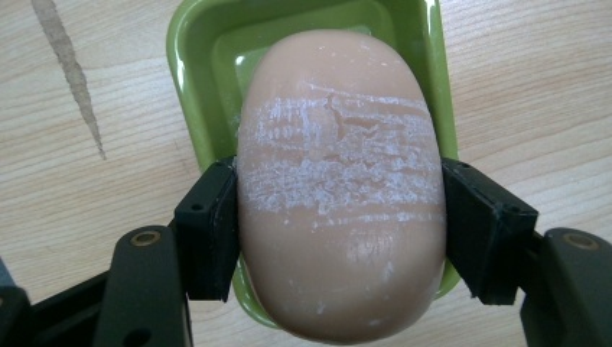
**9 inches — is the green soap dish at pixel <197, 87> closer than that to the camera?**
Yes

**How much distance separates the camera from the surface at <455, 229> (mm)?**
82 millimeters

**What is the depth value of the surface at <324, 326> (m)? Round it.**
0.07 meters

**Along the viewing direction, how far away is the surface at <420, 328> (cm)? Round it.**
17 centimeters

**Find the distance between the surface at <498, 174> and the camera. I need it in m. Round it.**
0.15 meters

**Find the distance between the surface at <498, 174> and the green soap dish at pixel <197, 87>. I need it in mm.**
141 millimeters

